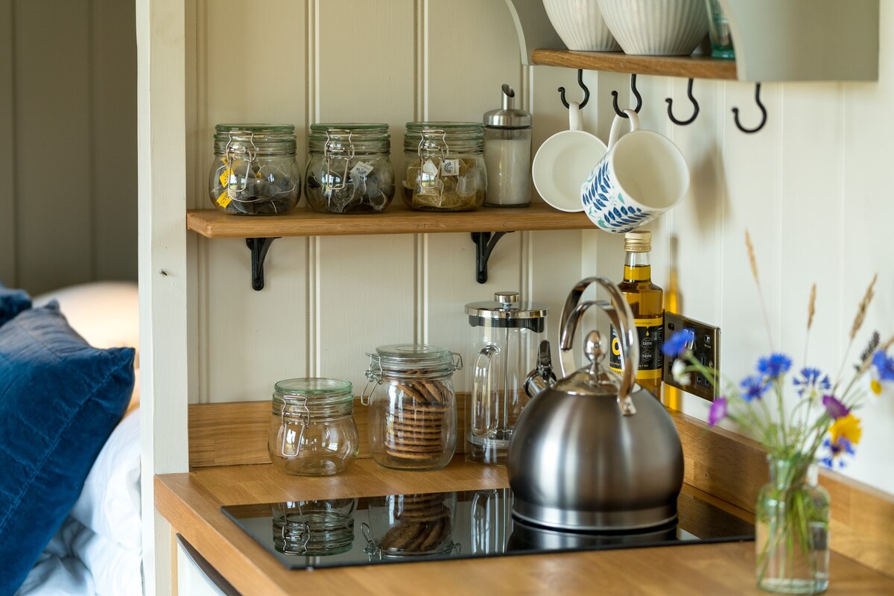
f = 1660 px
Query: quick check: the glass storage jar at <411, 406> or the stainless steel kettle closer to cam? Use a full sentence.
Result: In this photo, of the glass storage jar at <411, 406> and the stainless steel kettle, the one closer to the camera is the stainless steel kettle.
Query: Is the breadth of the stainless steel kettle smaller than 0.09 m?
Result: No.
Query: Hey, how wide's the glass storage jar at <411, 406>? A rough figure will do. Use a full sentence.
Result: Width-wise, the glass storage jar at <411, 406> comes in at 0.1 m.
Query: Distance between the stainless steel kettle at <594, 436> and the olive oil bottle at <643, 313> please
A rough figure will do. Use a full sentence.
Result: The distance of the stainless steel kettle at <594, 436> from the olive oil bottle at <643, 313> is about 0.3 m.
Query: Give the depth of the olive oil bottle relative to the camera. A rough figure will do. Use a full sentence.
Result: Measured from the camera, the olive oil bottle is 1.9 m away.
